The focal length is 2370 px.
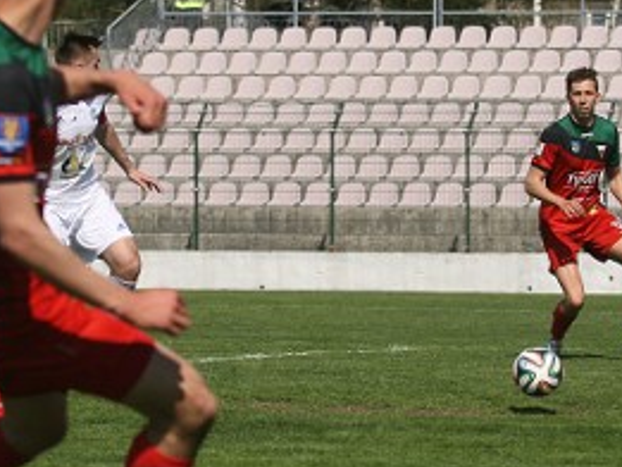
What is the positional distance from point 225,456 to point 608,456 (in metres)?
1.64

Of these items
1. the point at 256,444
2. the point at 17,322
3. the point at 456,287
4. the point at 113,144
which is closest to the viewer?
the point at 17,322

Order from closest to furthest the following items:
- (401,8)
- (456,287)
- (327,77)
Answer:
(456,287), (327,77), (401,8)

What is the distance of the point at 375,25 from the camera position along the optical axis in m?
35.2

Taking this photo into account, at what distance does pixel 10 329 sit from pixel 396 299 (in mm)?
19465

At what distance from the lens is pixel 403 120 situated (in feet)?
100

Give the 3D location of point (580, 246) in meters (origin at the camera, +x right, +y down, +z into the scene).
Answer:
(1.81, 0.09, 15.96)

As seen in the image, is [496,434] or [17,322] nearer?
[17,322]

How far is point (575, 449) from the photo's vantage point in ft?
34.4

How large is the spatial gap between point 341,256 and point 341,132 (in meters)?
2.82

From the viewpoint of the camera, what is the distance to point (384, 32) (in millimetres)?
34044

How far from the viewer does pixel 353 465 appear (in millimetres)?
9827

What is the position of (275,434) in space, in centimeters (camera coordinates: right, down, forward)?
(-17, 93, 1101)

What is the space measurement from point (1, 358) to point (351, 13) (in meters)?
29.1

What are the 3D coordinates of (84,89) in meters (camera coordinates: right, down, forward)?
(-0.58, -0.37, 6.09)

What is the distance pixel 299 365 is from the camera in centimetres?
1527

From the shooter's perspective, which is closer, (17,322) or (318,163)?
(17,322)

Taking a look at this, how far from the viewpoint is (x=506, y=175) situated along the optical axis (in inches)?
1131

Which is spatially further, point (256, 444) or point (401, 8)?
point (401, 8)

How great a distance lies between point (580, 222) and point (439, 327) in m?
4.19

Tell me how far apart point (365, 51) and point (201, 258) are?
22.3 ft

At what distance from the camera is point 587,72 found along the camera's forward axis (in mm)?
15561

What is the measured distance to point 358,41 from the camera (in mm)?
34038
